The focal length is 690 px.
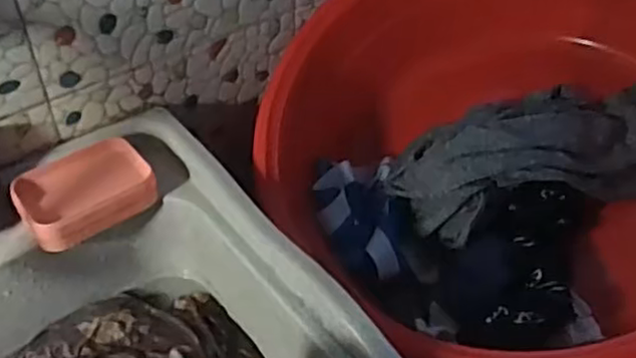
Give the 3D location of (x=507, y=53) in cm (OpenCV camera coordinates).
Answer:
(22.3, -14.8, 80.0)

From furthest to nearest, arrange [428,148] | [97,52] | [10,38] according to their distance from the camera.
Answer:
1. [428,148]
2. [97,52]
3. [10,38]

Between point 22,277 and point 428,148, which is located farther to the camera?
point 428,148

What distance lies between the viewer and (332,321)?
582mm

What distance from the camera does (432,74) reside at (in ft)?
2.683

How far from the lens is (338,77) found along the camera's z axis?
31.17 inches

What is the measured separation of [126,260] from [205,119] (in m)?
0.220

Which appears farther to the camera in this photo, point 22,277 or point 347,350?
point 22,277

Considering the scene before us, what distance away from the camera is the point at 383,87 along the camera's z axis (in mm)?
813

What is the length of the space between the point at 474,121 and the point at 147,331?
1.379 ft

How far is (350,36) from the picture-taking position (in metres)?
0.779

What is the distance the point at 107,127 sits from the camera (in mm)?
743

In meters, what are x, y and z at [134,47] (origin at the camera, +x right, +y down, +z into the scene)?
(-0.188, -0.135, 0.707)

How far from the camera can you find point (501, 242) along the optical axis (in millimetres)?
701

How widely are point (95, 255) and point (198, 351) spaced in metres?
0.142

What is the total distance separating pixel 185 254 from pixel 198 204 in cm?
7.4

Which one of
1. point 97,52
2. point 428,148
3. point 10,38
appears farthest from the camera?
point 428,148

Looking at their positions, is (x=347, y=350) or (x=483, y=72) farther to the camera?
(x=483, y=72)

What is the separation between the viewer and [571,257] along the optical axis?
0.708m

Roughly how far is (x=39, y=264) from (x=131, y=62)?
0.725 feet

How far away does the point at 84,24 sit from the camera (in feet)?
2.161

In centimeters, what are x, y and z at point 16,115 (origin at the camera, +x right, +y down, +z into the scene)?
(-28.9, -6.1, 66.7)

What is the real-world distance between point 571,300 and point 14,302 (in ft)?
1.786
